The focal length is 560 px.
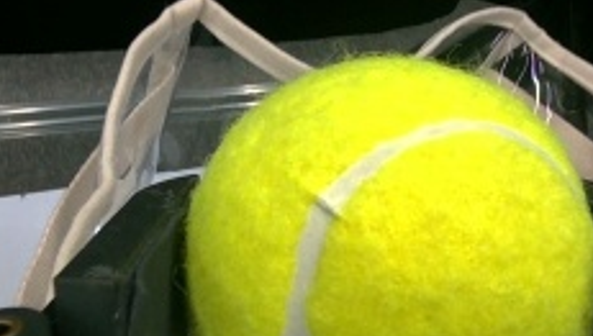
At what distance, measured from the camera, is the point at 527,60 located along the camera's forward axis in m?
0.32

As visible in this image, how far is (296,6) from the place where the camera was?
1316mm

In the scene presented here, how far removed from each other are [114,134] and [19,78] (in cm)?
123.6

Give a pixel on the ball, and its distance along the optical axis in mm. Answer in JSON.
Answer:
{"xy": [396, 260], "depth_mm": 52}

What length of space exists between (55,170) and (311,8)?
66.9 centimetres

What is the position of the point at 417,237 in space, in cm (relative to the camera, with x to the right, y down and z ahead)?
(1.1, 0.7, 5.2)

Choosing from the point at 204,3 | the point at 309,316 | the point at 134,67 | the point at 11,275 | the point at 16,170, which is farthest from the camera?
the point at 16,170

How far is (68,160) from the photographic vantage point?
1179mm

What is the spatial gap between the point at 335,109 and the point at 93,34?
4.301 ft

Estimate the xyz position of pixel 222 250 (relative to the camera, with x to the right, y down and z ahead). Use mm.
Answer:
(-8, 9, 62)

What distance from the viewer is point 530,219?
0.06 meters

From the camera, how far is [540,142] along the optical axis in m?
0.06

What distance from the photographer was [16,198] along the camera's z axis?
1.204 ft

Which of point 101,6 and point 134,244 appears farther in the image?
point 101,6

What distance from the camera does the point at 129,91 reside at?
0.599 feet

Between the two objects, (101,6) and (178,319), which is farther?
(101,6)

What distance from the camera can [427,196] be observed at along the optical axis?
0.05 meters
